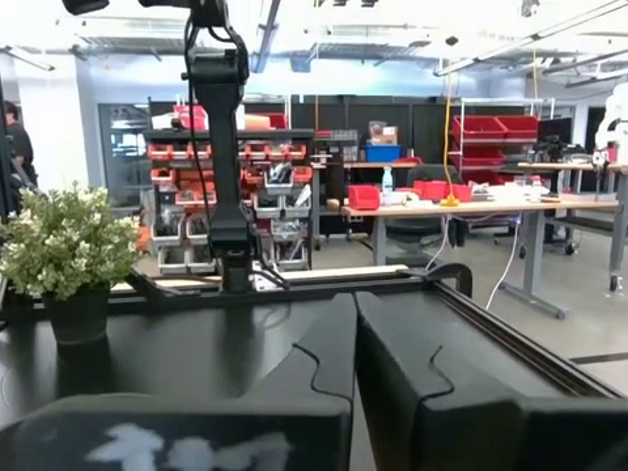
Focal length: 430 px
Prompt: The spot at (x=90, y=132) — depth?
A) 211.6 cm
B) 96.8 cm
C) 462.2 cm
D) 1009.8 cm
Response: C) 462.2 cm

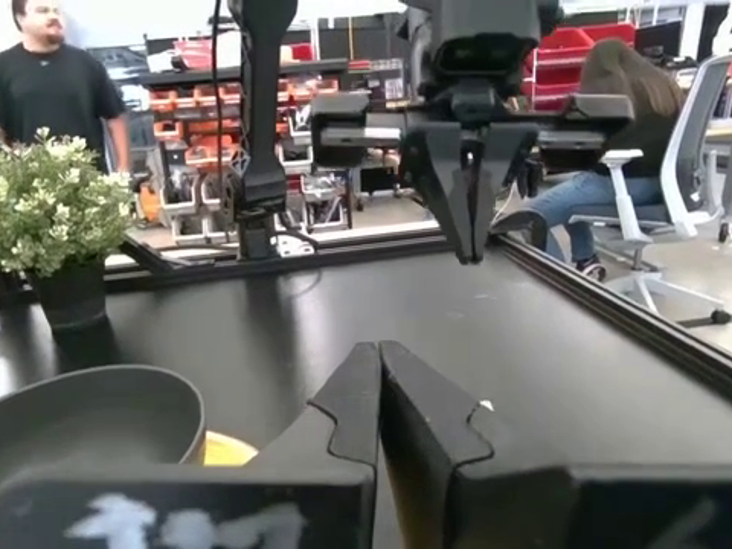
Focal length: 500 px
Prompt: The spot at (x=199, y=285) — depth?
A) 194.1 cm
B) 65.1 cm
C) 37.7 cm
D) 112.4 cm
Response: B) 65.1 cm

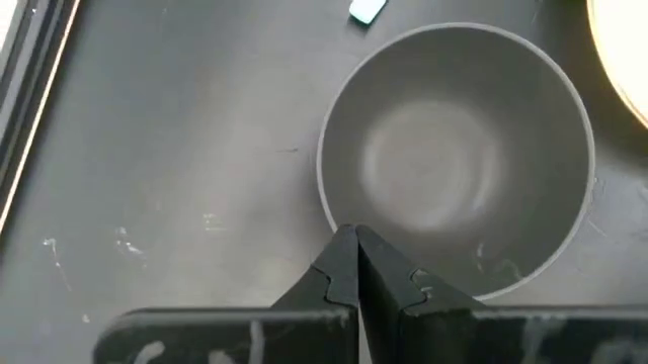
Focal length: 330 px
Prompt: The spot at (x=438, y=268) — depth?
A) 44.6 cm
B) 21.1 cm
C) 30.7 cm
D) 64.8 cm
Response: B) 21.1 cm

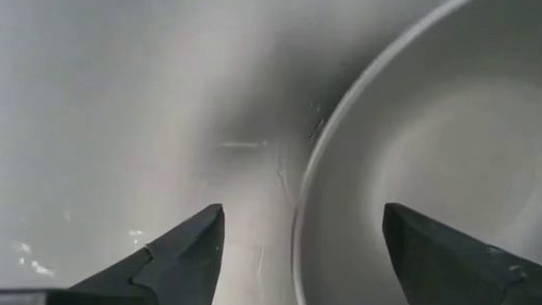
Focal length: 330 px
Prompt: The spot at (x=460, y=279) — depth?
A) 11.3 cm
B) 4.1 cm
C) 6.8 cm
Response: C) 6.8 cm

